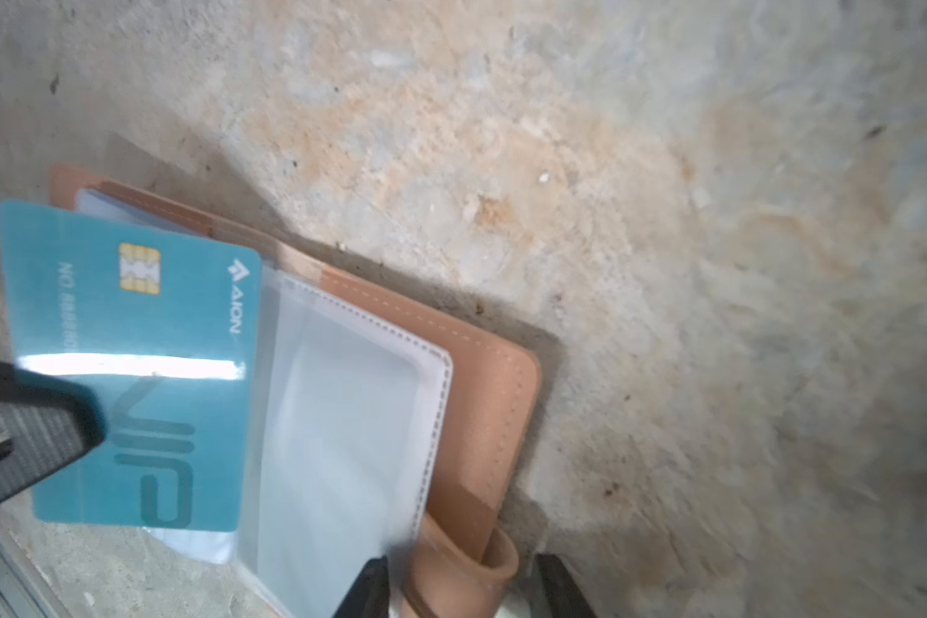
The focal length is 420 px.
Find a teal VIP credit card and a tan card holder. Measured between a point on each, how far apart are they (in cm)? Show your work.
Teal VIP credit card: pixel (131, 305), depth ≈ 10.8 cm
Tan card holder: pixel (466, 556), depth ≈ 9.4 cm
Gap across the image ≈ 10.2 cm
Depth gap = 10.8 - 9.4 = 1.4 cm
Total distance = √(gap across the image² + depth gap²) = √(10.2² + 1.4²) = 10.3 cm
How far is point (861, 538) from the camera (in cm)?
7.3
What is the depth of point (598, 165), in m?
0.082
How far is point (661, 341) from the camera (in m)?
0.082
